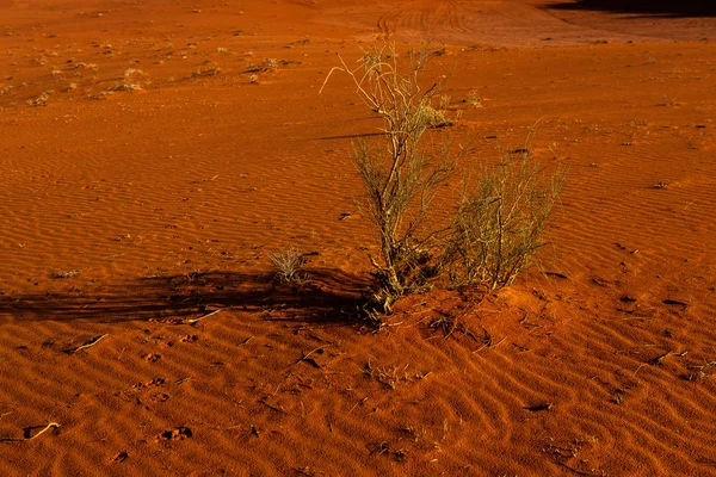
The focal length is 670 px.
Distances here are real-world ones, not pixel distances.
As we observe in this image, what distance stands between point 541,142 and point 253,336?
7.97 metres

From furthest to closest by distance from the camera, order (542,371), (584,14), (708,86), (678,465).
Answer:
(584,14) → (708,86) → (542,371) → (678,465)

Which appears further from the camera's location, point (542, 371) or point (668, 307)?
point (668, 307)

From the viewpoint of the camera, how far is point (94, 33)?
3853cm

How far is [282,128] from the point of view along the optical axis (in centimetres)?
1540

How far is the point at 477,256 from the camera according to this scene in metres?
5.46

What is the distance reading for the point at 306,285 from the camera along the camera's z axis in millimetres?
5973

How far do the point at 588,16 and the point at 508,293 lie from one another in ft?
133

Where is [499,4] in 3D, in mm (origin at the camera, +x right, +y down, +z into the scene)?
(10506, -17421, 49562)

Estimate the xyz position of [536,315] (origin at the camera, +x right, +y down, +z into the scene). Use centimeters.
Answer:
(144, 62, 540)

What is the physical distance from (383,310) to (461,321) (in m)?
0.61

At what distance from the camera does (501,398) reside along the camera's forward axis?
4.39 m

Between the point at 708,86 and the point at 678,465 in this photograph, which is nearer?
the point at 678,465

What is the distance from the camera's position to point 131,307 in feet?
19.4

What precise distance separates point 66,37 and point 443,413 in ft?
128

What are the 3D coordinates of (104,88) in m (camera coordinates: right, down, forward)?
(-8.57, -5.06, 22.55)

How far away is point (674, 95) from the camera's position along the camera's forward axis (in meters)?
15.3

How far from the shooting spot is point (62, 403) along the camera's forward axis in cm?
456

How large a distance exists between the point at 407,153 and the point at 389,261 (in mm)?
892

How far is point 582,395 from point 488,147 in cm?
766

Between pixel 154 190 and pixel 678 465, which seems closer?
pixel 678 465

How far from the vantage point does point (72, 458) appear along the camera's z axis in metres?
4.04

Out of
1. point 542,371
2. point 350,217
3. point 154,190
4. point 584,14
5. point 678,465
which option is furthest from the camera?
point 584,14
